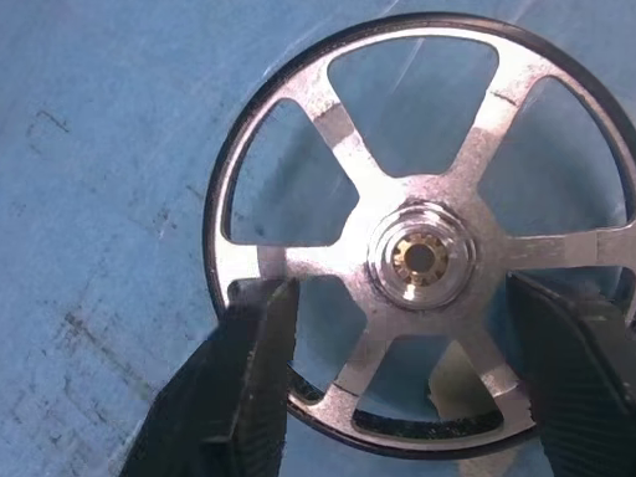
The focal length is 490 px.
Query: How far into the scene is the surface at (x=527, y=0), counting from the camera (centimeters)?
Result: Roughly 11.5 cm.
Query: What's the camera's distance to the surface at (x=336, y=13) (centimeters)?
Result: Roughly 13.8 cm.
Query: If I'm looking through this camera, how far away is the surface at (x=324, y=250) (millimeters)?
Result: Roughly 97 mm.
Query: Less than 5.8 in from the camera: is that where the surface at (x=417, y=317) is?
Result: Yes.
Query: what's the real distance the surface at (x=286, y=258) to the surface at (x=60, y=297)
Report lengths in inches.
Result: Roughly 4.4 in.
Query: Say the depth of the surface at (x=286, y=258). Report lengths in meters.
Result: Roughly 0.099 m.
